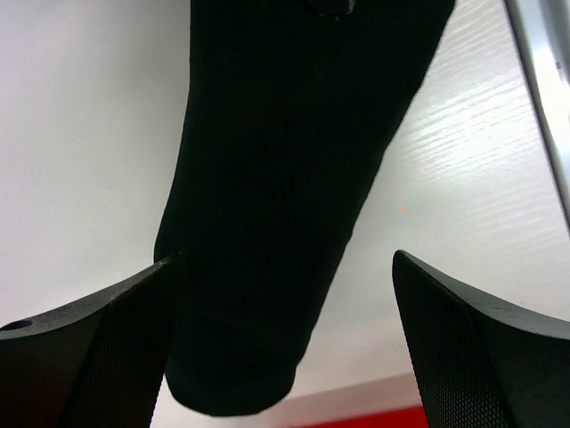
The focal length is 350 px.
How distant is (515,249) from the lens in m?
0.21

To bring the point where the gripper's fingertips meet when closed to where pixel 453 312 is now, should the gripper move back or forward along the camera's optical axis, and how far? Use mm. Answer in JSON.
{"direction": "back", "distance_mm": 57}

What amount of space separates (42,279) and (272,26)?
0.962ft

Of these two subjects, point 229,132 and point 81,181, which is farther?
point 81,181

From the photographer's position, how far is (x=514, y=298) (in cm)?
22.9

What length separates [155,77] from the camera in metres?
0.21

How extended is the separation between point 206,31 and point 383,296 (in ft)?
0.65

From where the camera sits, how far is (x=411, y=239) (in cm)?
22.5

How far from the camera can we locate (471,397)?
0.275 ft

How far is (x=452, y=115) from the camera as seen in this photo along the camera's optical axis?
0.627 feet

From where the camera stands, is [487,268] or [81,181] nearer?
[487,268]

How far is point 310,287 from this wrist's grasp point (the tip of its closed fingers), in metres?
0.07

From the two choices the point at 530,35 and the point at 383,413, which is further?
the point at 383,413

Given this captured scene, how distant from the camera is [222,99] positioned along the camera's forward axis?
0.572ft

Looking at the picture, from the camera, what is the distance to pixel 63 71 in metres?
0.22

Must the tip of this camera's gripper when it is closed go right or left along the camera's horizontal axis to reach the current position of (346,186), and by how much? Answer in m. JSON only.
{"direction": "right", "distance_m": 0.033}

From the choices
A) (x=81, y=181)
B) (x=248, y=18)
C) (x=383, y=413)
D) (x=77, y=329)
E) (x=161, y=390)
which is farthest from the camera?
(x=161, y=390)

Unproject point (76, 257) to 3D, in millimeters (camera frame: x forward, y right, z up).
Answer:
(286, -177, -35)

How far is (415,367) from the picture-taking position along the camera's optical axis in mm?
123

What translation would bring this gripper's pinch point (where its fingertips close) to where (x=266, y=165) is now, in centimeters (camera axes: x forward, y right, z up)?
(3.4, -1.0, 4.5)

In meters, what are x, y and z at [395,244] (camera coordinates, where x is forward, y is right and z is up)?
(0.229, 0.069, -0.019)

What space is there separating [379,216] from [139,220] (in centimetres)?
17.3

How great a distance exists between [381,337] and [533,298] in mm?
104

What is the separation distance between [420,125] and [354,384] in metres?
0.21

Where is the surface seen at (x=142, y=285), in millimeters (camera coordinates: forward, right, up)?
(106, -45, -21)

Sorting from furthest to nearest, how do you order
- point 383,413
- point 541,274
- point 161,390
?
point 161,390, point 383,413, point 541,274

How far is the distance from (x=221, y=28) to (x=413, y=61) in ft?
0.31
